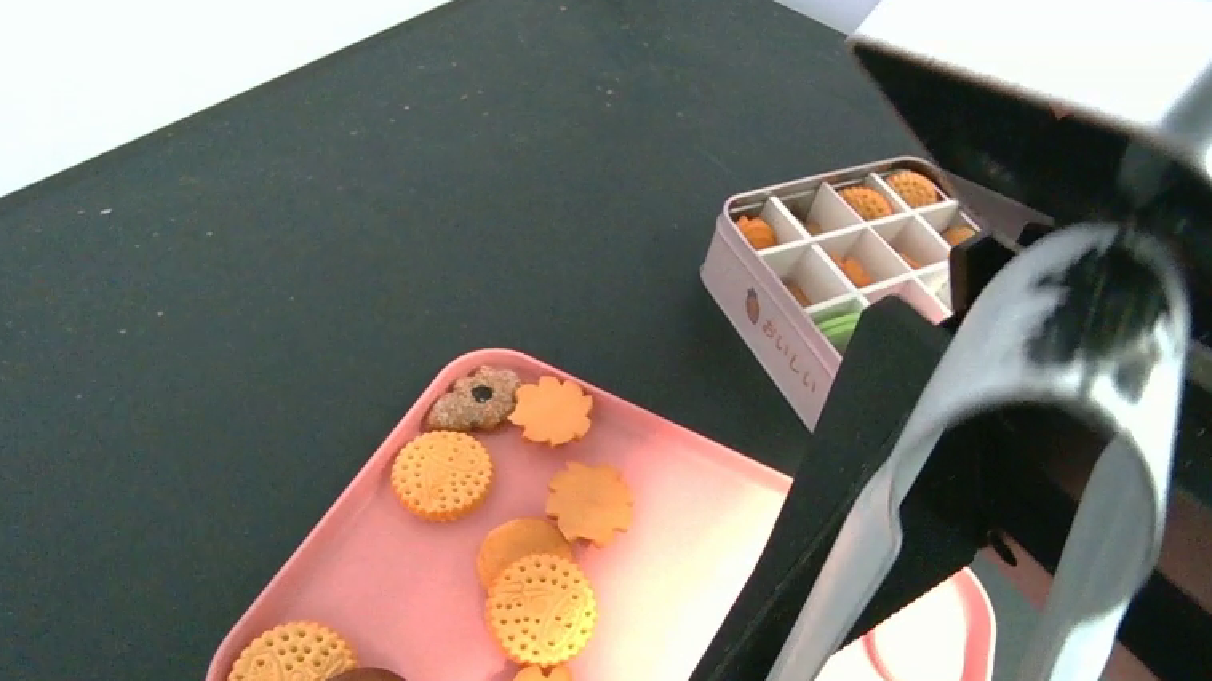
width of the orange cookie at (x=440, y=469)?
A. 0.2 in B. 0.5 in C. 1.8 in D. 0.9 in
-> C. 1.8 in
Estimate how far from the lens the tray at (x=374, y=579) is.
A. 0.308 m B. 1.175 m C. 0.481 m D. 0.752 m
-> A. 0.308 m
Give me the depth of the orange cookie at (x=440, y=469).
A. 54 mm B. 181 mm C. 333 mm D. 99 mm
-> C. 333 mm
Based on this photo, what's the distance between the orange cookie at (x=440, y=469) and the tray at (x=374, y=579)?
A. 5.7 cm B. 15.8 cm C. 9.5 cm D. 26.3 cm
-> A. 5.7 cm
